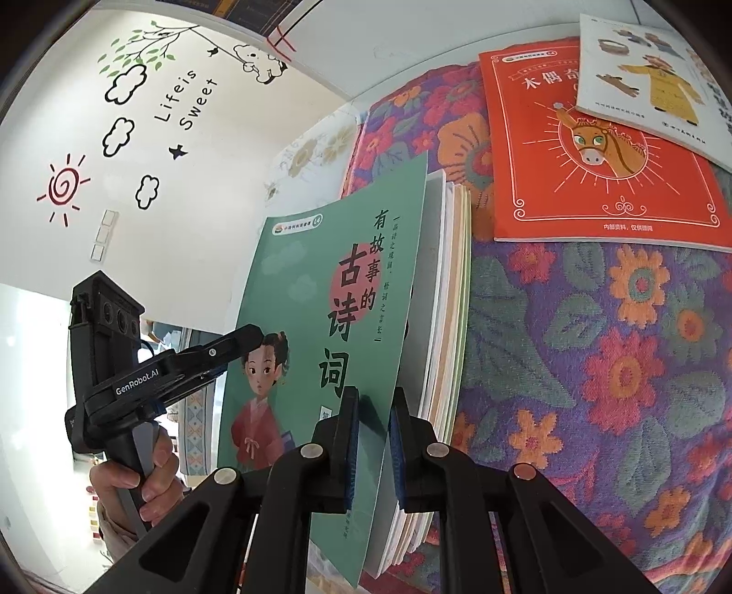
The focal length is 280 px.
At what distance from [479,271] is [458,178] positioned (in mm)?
77

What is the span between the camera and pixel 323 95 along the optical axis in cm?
156.5

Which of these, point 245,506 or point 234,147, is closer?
point 245,506

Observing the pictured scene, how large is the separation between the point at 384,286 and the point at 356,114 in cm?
36.5

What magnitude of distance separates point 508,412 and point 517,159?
15.7 cm

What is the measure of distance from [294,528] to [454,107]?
0.293 metres

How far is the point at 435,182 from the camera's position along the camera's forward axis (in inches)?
5.18

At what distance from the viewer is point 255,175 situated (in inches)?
52.50

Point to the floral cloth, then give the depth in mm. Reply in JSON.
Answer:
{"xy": [595, 347], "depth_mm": 105}

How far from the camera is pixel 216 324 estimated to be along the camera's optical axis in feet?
4.284

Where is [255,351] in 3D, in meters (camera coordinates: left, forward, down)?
(0.084, 0.197, 0.020)

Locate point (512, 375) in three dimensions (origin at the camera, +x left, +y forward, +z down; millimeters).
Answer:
(-76, 134, 27)

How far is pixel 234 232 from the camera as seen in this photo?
1.304 meters

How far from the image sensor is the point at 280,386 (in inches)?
6.84

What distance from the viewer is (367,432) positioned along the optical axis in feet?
0.390

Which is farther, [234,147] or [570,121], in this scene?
[234,147]

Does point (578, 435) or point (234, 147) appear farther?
point (234, 147)

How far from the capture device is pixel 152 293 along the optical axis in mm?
1049
